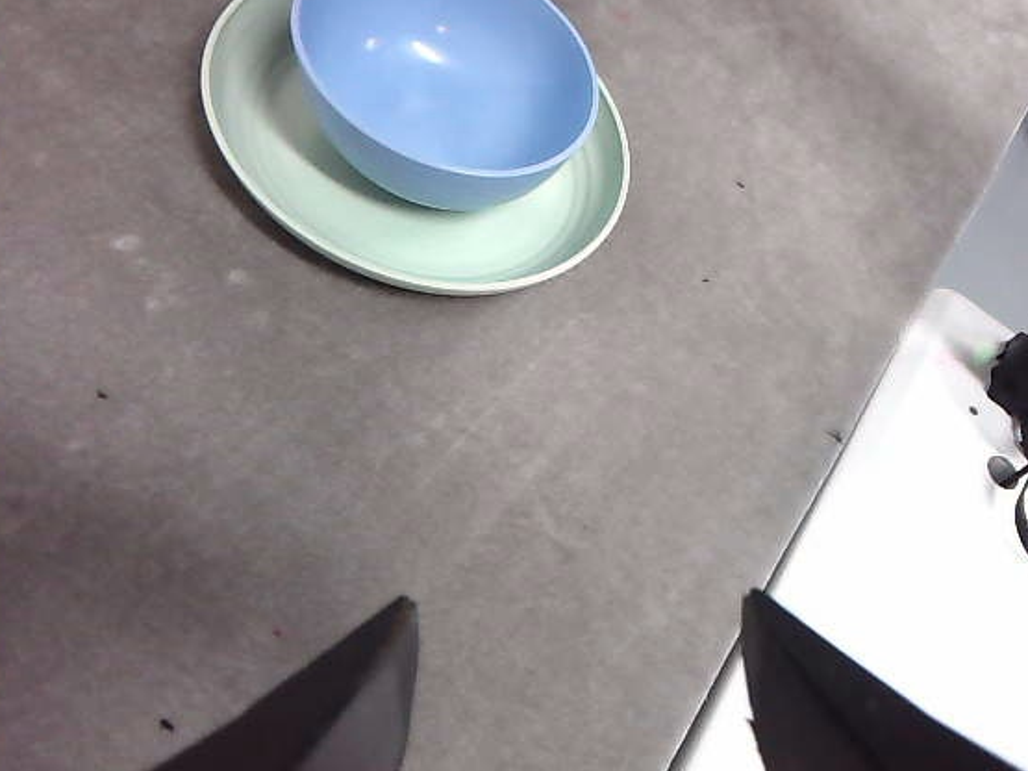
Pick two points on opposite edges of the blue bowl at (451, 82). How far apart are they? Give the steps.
True size ~ 13.3 cm
Opposite edges: (308, 90), (597, 90)
Apparent size = 597 - 308 = 289 px
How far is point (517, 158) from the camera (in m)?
0.41
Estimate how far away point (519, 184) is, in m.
0.37
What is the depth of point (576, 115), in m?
0.40
